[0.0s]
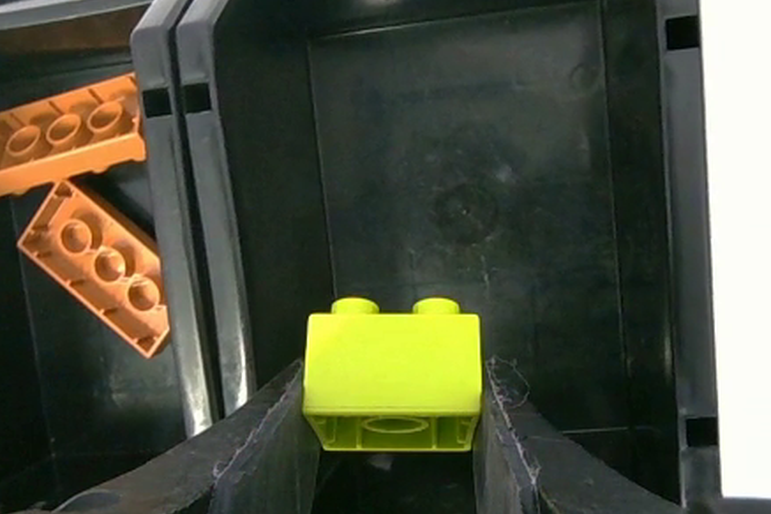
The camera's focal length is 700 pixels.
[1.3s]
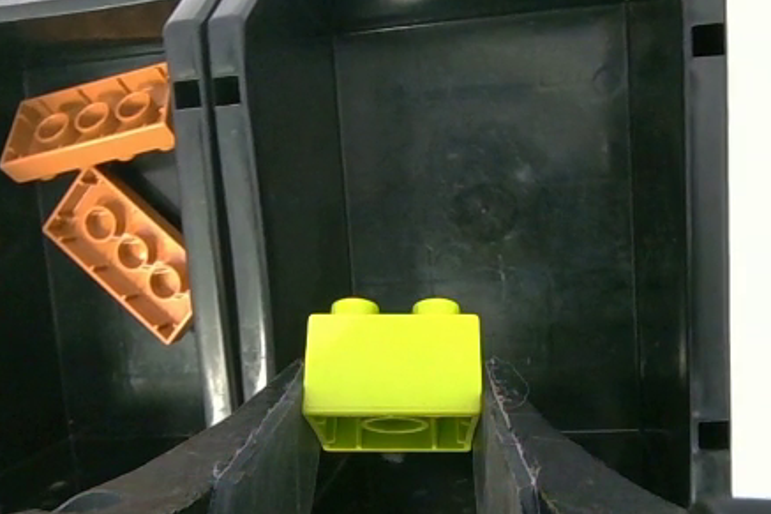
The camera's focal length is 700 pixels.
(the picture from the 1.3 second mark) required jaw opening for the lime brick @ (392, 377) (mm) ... 34
